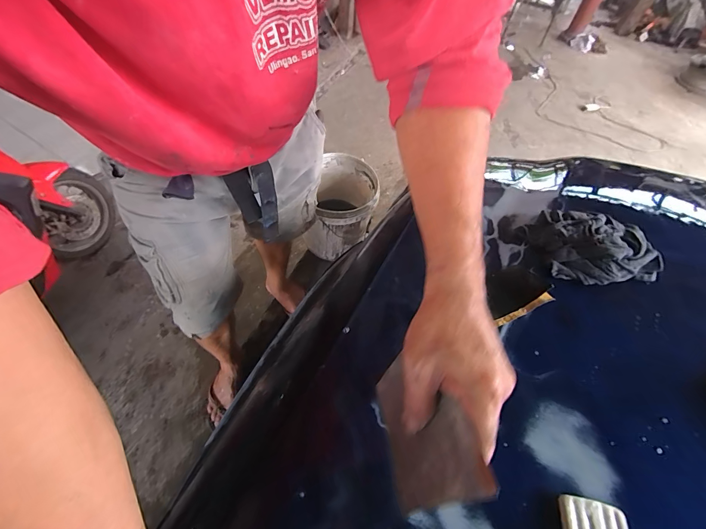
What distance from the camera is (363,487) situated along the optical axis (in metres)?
0.305

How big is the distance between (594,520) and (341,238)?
1019mm

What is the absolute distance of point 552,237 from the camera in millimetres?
516

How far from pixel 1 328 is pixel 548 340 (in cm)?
48.2

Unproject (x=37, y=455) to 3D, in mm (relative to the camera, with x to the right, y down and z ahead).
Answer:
(-160, 97, 167)

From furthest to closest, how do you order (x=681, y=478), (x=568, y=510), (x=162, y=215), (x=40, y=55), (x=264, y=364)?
(x=264, y=364), (x=162, y=215), (x=681, y=478), (x=568, y=510), (x=40, y=55)

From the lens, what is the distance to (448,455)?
0.247m

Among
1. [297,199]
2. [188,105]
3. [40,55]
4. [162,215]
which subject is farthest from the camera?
[297,199]

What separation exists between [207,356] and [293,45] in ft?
5.459

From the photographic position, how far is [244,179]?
0.514m

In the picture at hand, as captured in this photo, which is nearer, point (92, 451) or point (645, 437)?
point (92, 451)

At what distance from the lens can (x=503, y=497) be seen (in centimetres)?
30.7

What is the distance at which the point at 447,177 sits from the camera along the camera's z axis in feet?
0.914

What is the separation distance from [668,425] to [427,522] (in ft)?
0.913

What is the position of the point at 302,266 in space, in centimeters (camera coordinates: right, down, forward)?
(-21.7, 0.6, 142.8)

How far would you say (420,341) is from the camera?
10.30 inches

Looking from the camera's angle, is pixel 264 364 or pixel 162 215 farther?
pixel 264 364

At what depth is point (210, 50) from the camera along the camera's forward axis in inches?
7.93

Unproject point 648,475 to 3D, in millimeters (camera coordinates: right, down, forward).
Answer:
(284, 203, 326)

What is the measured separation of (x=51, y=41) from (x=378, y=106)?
8.955 feet

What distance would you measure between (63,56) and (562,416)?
0.496 meters

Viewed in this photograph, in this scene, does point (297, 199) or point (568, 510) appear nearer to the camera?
point (568, 510)

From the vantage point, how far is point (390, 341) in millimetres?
422
